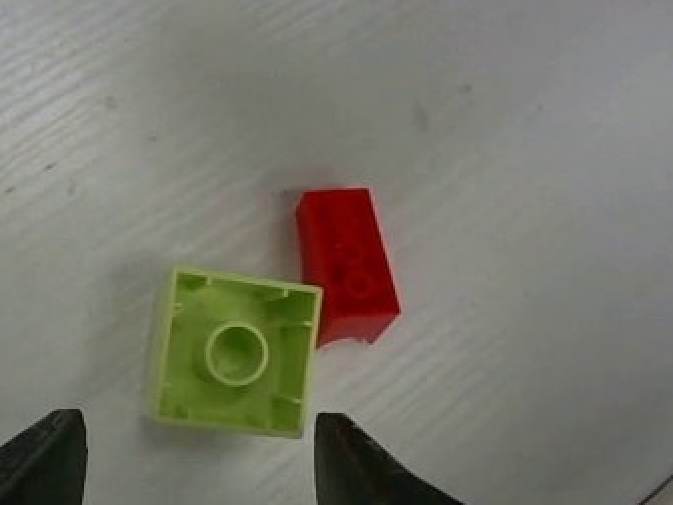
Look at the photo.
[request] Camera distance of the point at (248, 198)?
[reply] about 18.4 centimeters
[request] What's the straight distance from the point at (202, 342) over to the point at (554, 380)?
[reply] about 9.7 centimeters
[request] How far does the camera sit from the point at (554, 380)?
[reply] about 20.5 centimeters
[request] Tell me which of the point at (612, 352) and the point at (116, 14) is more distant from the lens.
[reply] the point at (612, 352)
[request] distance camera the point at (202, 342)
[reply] about 15.6 centimeters
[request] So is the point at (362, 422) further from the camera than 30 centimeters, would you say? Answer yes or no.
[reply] no
